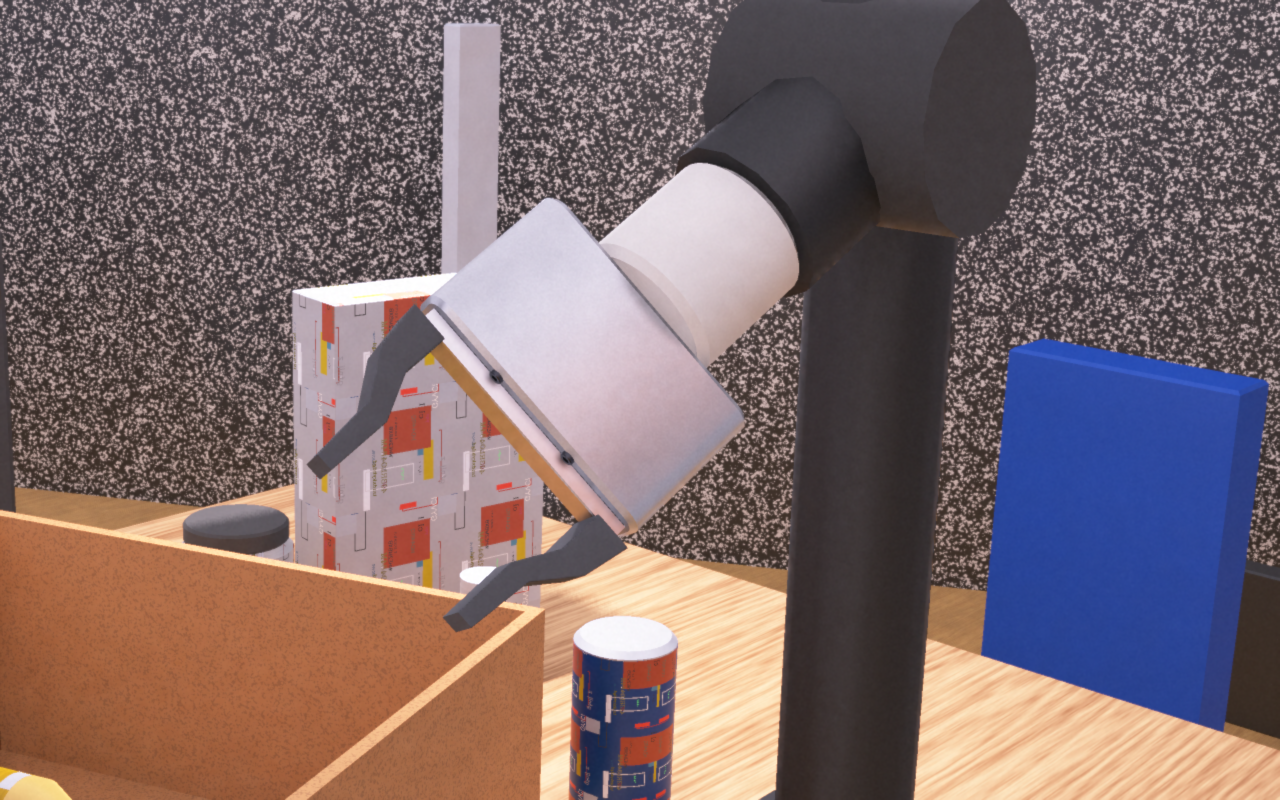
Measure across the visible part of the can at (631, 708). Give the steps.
Physical size ≈ 6.5 cm
Edges: (571, 707), (674, 710)
Size in pixels = √((674 - 571)² + (710 - 707)²) = 103 px
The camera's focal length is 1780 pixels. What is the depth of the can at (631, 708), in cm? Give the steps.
Depth = focal length × physical size / size in pixels = 1780 × 6.5 / 103 = 112.3 cm
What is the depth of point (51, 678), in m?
1.167
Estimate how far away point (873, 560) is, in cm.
75.6
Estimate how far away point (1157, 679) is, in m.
1.945
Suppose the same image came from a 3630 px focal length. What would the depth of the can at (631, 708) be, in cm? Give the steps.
Depth = focal length × physical size / size in pixels = 3630 × 6.5 / 103 = 229.1 cm
